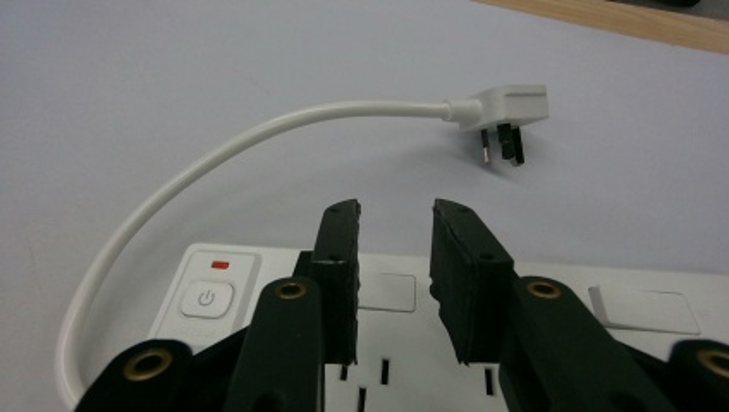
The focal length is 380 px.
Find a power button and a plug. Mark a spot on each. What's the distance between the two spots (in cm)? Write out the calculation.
Power button: at (208, 296), depth: about 13.2 cm
Plug: at (504, 107), depth: about 16.9 cm
Gap in the image plane: about 14.1 cm
Depth gap = 16.9 - 13.2 = 3.7 cm
Straight-line distance = sqrt(gap in the image plane^2 + depth gap^2) = sqrt(14.1^2 + 3.7^2) = 14.6 cm
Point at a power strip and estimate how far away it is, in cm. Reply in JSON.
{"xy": [406, 376], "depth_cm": 11.3}
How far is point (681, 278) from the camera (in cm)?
12.6
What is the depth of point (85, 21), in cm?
33.9
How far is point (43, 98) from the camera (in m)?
0.264
